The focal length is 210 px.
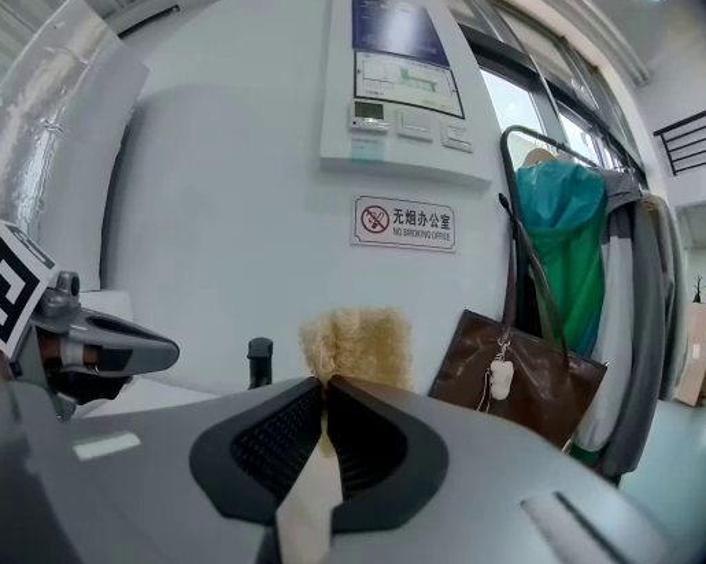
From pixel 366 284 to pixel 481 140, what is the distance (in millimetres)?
481

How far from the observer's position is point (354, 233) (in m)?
0.442

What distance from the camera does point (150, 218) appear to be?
36.0 cm

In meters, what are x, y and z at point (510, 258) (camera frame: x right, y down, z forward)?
(0.383, -0.056, 0.445)

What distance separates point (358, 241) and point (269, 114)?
1.300 ft

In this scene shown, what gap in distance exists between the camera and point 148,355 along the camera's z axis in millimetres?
120

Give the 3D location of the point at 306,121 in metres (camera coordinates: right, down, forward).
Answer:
(-0.105, -0.392, 0.417)

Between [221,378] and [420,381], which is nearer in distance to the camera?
[221,378]

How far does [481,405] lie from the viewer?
0.352 meters

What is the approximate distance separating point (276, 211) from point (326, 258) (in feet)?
0.499

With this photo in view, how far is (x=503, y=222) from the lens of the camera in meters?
0.454

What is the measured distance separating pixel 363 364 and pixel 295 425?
0.050 m

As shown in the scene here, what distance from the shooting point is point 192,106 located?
0.365 m

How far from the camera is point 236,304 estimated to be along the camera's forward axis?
1.328 ft

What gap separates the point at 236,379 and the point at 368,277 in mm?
380

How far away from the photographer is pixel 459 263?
18.59 inches

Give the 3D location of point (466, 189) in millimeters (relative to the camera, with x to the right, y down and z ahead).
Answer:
(290, -229, 469)

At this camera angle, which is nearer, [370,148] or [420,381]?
[370,148]

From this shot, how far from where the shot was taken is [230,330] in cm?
40.3

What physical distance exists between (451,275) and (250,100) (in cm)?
67.8
